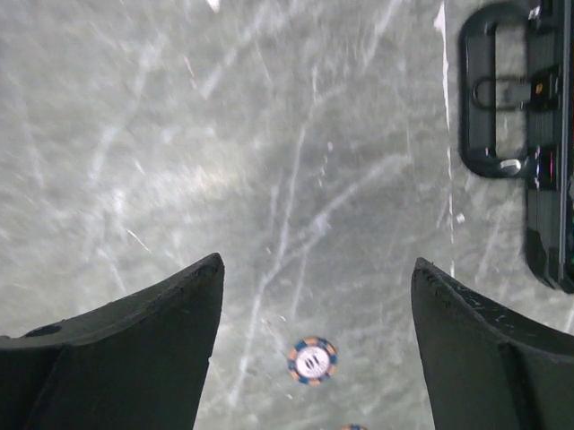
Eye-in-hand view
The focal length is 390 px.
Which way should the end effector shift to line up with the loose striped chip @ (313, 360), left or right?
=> left
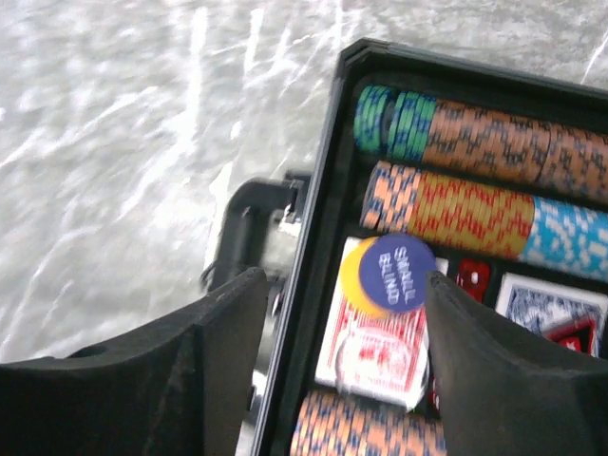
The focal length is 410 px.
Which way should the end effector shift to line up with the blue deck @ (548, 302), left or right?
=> right
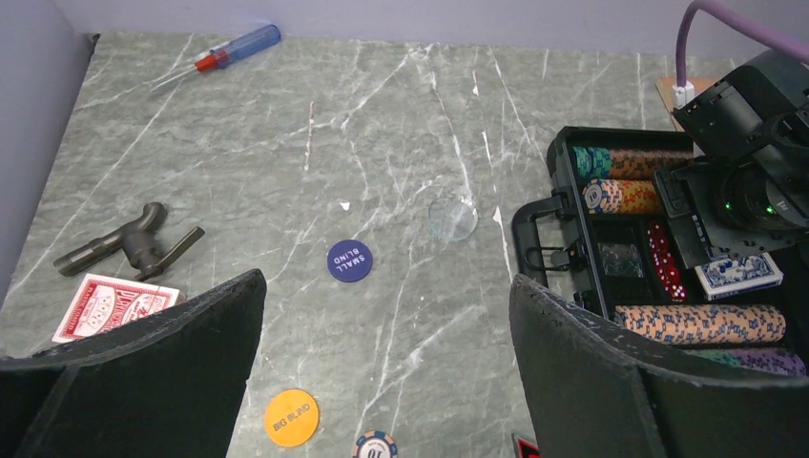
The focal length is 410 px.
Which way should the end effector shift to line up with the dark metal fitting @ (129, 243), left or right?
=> left
